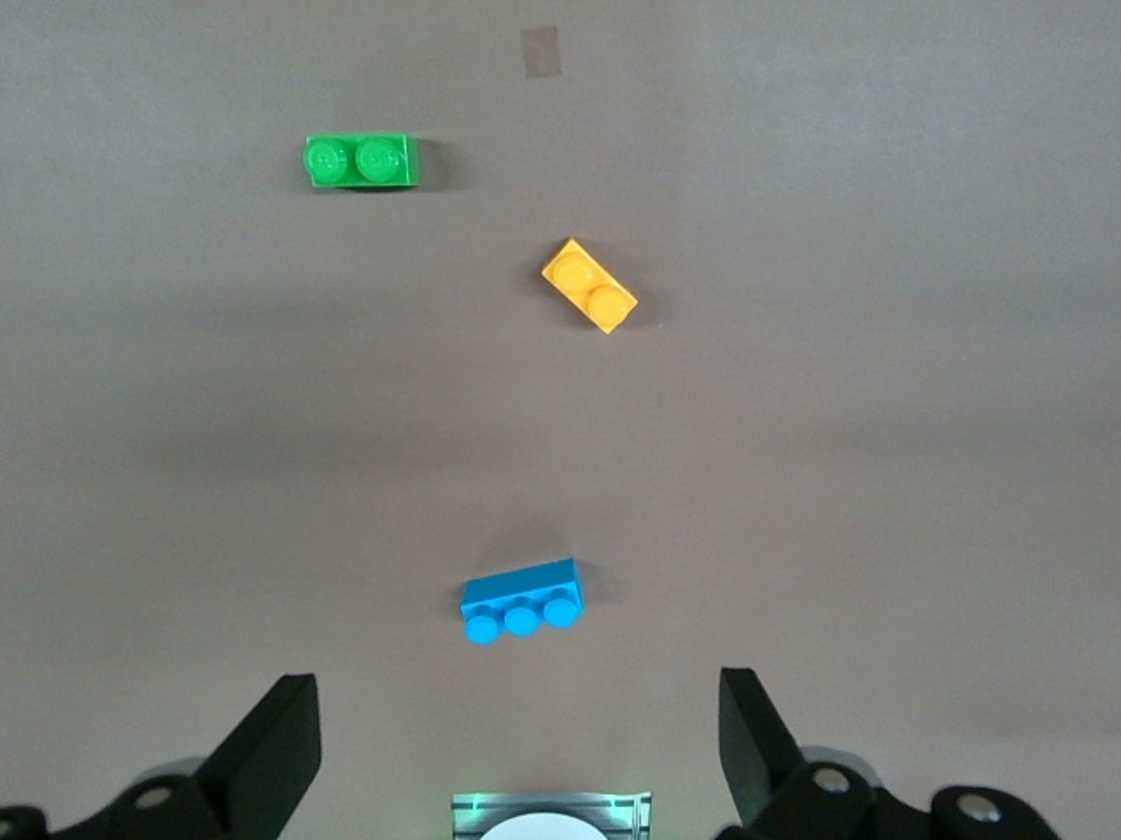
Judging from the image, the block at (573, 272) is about 2.4 inches long.
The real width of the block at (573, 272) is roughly 1.3 inches.
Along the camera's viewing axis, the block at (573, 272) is 17.7 inches out.
